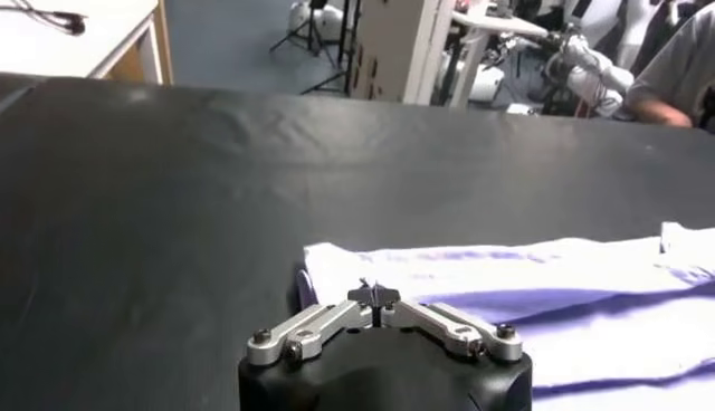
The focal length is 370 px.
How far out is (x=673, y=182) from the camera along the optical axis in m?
0.55

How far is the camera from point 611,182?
0.52 metres

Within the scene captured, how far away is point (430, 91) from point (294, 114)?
3.191ft

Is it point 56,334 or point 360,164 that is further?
point 360,164

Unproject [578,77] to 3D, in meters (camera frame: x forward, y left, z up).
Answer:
(1.915, -1.161, 0.680)

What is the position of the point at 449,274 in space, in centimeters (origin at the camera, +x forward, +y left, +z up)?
(29.1, -7.3, -5.4)

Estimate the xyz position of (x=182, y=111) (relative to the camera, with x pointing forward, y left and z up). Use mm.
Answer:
(468, 225, 123)

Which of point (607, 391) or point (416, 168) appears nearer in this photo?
point (607, 391)

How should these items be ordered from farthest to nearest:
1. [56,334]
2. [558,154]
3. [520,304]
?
[558,154]
[520,304]
[56,334]

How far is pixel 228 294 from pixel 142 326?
58 mm

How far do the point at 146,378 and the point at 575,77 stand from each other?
2273 millimetres

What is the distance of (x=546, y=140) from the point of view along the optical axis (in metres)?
0.59

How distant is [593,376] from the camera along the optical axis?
10.22 inches

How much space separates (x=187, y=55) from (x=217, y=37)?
56.0 cm

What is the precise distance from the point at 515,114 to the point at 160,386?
653mm

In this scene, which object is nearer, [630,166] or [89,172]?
[89,172]

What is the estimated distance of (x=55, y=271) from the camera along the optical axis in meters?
0.26

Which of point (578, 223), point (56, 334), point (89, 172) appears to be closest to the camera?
point (56, 334)

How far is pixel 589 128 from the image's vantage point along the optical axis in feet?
2.17

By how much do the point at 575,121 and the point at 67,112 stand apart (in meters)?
0.79

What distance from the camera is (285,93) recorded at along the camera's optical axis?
99.63 inches

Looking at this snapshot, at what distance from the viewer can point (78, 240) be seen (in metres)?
0.29

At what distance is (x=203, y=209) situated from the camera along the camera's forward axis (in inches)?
13.28
